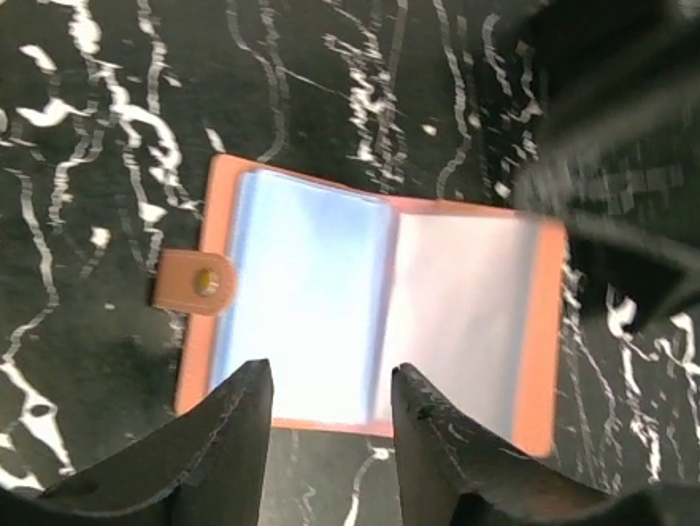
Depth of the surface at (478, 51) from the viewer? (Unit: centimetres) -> 31.2 centimetres
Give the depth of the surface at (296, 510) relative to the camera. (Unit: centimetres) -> 25.1 centimetres
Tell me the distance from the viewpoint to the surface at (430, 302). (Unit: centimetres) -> 28.2 centimetres
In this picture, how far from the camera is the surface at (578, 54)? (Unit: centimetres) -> 29.8 centimetres
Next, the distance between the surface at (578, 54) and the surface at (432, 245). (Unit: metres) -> 0.116 metres
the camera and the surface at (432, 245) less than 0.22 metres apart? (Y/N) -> N
